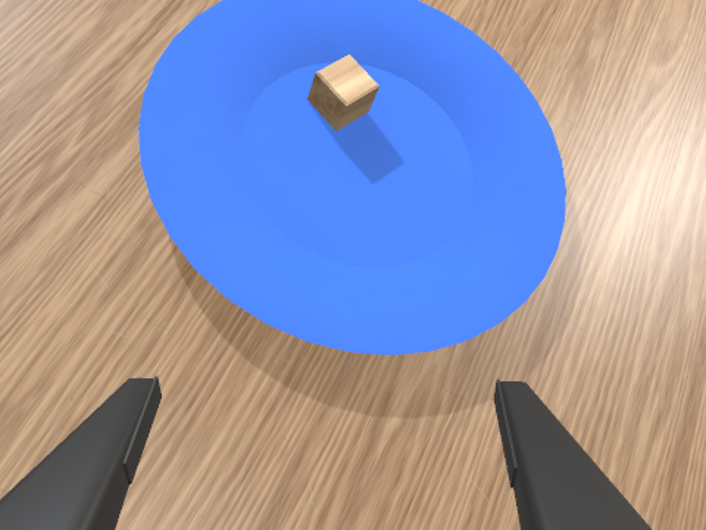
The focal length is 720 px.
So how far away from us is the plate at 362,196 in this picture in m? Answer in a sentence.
It's 0.289 meters away.

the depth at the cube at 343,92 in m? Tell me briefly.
Close to 0.285 meters.

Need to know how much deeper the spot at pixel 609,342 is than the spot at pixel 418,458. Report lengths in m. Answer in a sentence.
The spot at pixel 609,342 is 0.040 meters farther back.

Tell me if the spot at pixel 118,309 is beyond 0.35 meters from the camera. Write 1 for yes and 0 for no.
0

